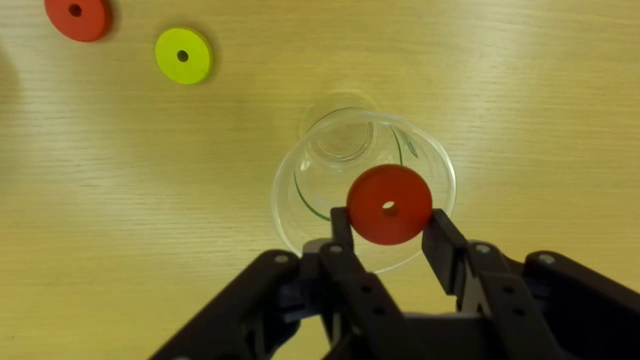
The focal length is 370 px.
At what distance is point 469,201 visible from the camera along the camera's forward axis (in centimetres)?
32.3

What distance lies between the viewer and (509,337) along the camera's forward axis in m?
0.078

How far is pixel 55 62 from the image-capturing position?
24.8 centimetres

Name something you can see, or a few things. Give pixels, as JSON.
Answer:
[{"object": "red ring", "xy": [389, 182]}, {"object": "clear cup", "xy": [280, 200]}]

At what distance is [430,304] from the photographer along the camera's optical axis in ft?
1.243

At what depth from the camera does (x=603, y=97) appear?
286 mm

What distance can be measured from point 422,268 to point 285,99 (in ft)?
0.686

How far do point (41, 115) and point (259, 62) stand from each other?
16.2cm

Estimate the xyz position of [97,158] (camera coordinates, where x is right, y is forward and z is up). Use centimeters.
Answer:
(-17.2, 28.2, 1.8)

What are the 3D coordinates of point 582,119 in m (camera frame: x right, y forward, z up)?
(0.209, 0.293, 0.050)

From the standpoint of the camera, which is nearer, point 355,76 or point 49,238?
point 355,76

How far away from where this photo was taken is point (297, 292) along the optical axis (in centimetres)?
11.6

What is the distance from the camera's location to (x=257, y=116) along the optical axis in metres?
0.275

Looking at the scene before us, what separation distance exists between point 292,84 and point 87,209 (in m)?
0.198

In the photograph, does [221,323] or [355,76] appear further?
[355,76]

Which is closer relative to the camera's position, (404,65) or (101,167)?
(404,65)

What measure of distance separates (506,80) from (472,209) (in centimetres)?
11.3

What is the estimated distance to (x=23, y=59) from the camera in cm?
24.6
